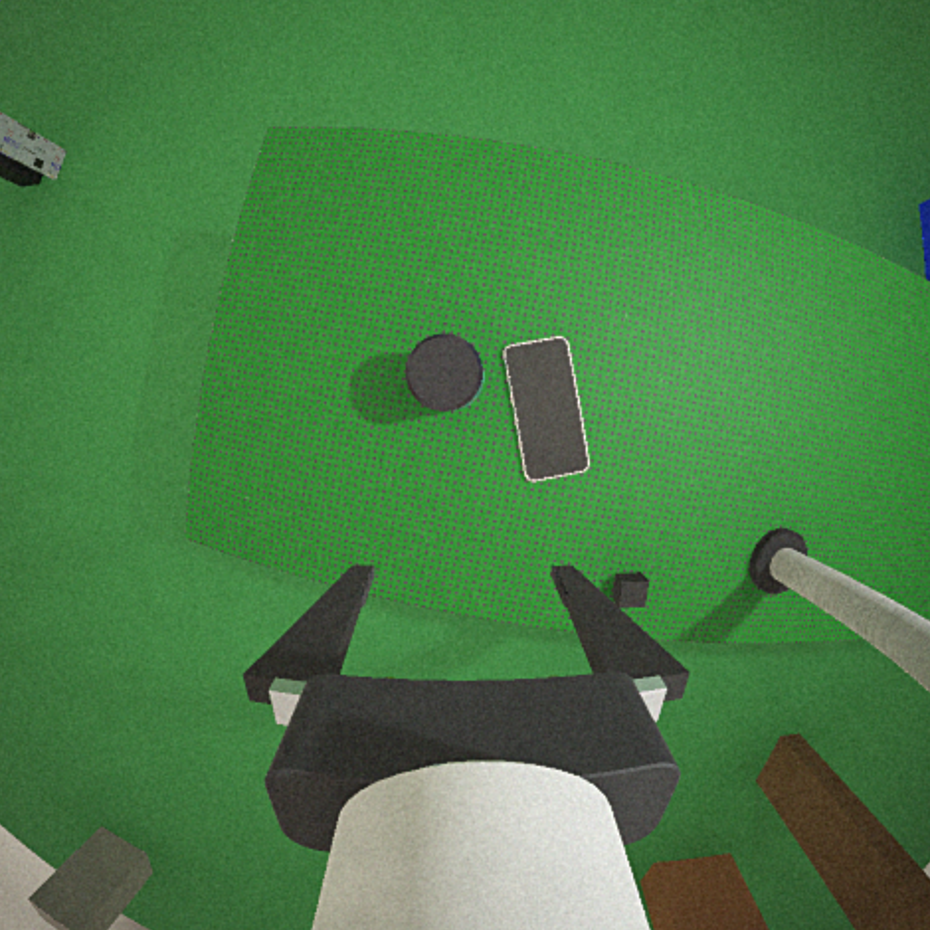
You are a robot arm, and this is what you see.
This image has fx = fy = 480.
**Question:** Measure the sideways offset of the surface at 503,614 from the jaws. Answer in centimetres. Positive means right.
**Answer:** 6.0

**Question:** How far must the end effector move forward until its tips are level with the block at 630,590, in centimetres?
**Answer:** 32.2

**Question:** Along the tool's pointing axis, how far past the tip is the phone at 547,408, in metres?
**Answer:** 0.379

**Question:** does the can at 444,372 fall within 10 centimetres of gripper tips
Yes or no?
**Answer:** no

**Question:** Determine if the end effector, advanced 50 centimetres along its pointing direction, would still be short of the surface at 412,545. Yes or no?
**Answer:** no

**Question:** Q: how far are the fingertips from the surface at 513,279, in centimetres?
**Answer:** 44.5

